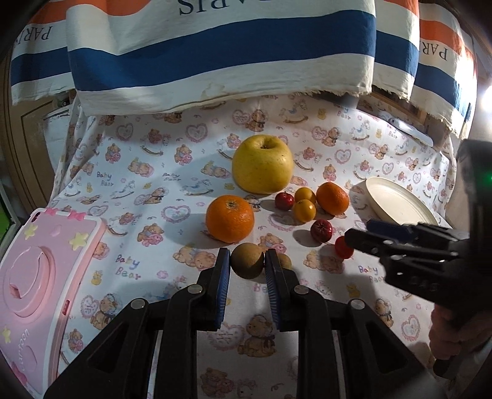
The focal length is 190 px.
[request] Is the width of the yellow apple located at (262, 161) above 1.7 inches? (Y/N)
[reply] Y.
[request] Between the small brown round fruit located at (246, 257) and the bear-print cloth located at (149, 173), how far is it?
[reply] ~9.9 inches.
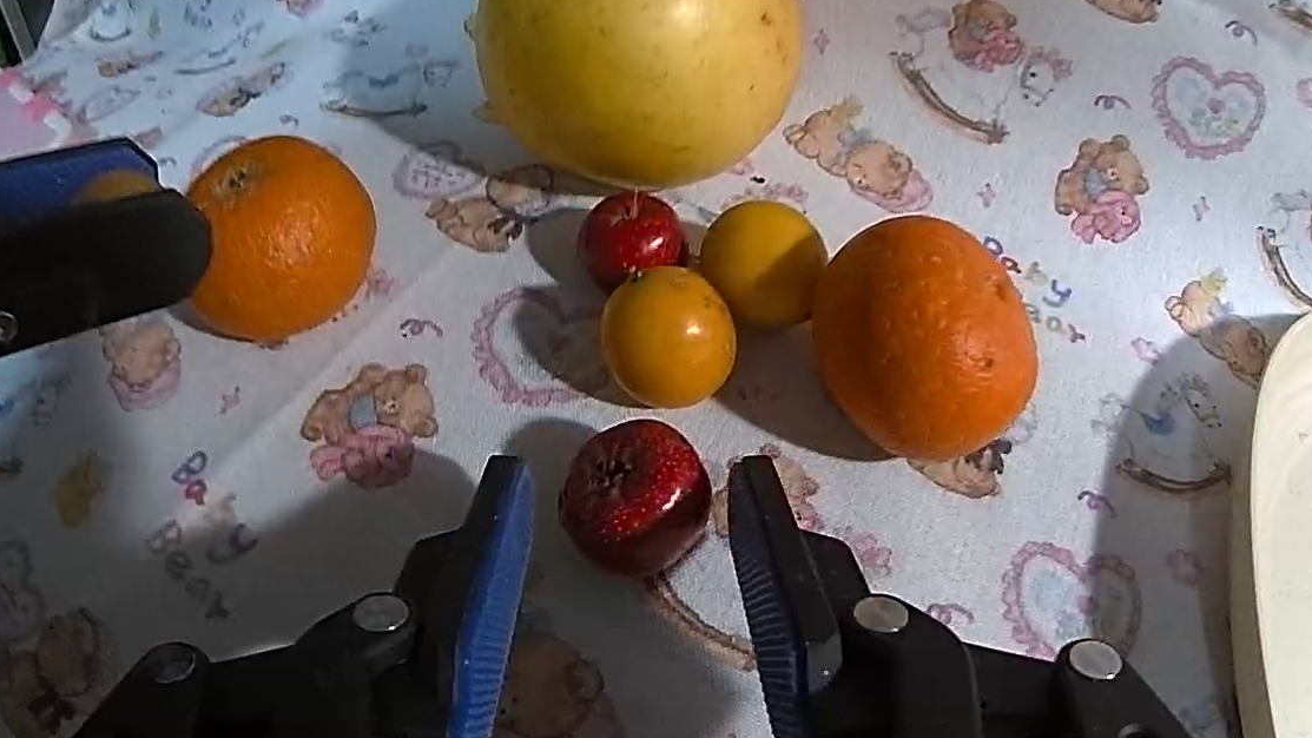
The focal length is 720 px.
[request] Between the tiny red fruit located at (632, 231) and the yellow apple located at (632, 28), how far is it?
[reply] ~1.8 inches.
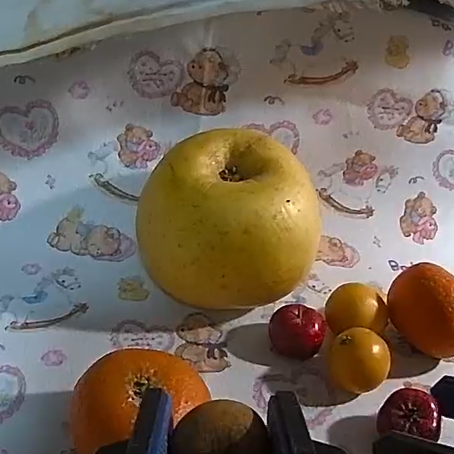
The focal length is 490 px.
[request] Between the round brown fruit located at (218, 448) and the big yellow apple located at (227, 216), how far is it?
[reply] ~4.2 inches.
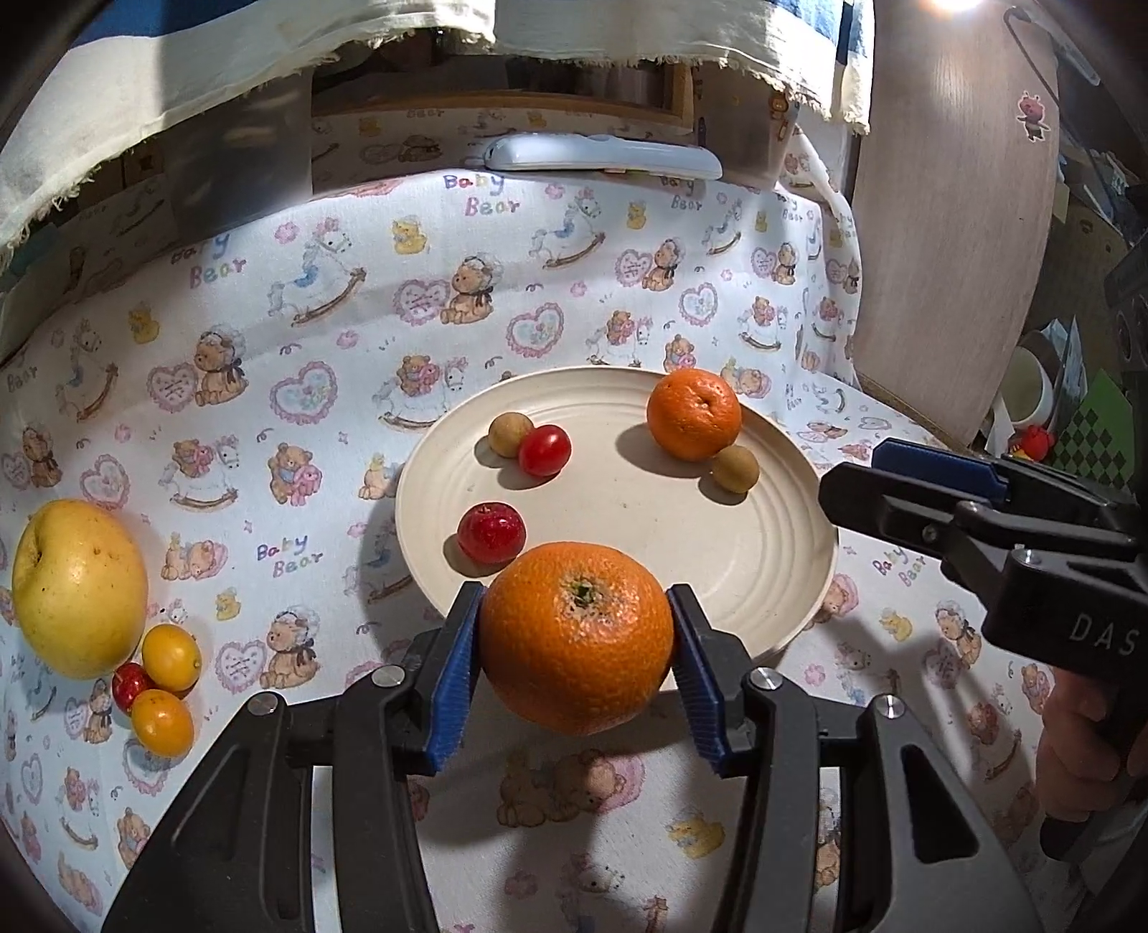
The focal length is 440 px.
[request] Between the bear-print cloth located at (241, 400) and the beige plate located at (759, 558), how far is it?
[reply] ~10.0 inches.
